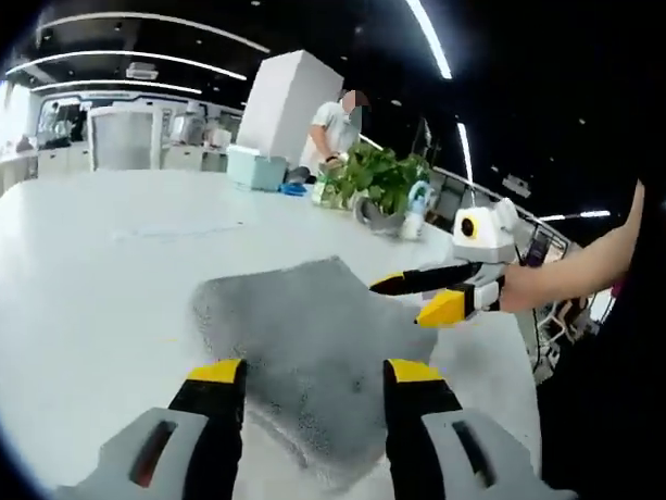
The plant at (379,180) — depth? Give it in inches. Somewhere near 28.6 in.
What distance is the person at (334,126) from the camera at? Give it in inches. The person at (334,126) sits about 54.7 in away.
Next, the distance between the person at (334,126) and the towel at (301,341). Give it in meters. That's roughly 1.506 m.
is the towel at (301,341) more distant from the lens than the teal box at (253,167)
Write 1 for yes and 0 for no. 0
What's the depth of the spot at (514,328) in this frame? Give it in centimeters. 37.2 cm or so.
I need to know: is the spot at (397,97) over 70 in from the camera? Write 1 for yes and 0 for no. 1
